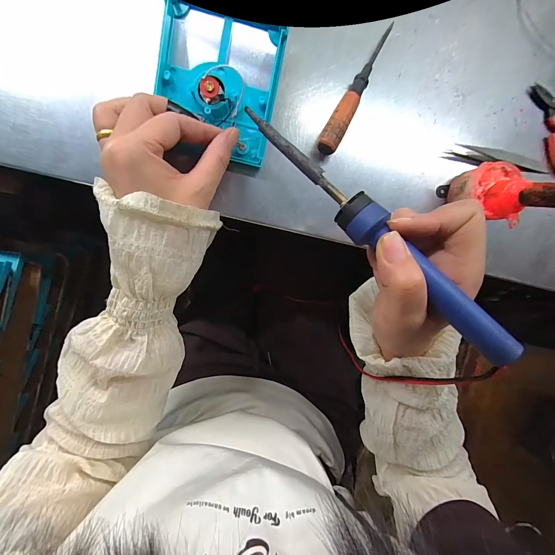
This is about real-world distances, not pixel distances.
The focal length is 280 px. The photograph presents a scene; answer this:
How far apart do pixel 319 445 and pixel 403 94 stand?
1.366 feet

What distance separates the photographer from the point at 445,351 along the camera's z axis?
0.664 ft

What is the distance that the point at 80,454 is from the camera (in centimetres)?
23.4

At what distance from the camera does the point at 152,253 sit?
0.189 meters

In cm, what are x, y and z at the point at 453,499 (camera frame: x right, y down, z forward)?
(16.2, 20.6, 25.7)

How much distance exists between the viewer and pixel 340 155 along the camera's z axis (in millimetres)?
256

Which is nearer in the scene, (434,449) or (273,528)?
(273,528)

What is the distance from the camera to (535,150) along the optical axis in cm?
27.4

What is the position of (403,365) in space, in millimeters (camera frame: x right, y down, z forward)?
(94, 65, 207)

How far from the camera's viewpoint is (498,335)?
5.97 inches

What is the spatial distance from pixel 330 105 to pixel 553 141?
22.3cm

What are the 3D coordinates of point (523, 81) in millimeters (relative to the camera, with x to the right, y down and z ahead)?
(236, -189, 267)

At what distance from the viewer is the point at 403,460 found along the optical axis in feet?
0.904

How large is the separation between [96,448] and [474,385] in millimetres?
477

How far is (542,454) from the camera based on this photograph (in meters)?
0.423

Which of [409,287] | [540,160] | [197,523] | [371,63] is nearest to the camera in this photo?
[409,287]

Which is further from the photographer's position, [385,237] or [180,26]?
[180,26]

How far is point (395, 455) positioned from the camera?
10.98 inches

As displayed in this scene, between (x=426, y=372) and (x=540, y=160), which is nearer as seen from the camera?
(x=426, y=372)

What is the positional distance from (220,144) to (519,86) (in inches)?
11.59

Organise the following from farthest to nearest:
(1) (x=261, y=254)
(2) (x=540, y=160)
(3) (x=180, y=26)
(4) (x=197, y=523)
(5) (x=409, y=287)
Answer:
(1) (x=261, y=254)
(2) (x=540, y=160)
(3) (x=180, y=26)
(4) (x=197, y=523)
(5) (x=409, y=287)

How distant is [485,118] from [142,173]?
0.311 metres

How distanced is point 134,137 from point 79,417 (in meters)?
0.220
